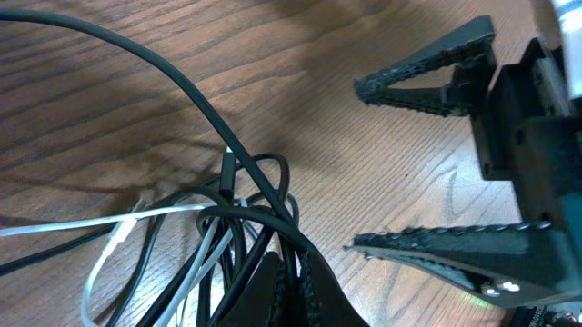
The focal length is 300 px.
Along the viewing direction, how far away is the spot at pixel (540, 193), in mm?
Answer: 115 mm
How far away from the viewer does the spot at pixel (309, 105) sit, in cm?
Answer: 24.9 cm
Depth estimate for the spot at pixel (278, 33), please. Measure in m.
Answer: 0.240 m
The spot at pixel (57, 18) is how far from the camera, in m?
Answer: 0.170 m
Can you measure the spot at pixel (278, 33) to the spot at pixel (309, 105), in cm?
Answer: 6.4 cm
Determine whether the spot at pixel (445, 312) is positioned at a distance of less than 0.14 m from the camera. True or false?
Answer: false
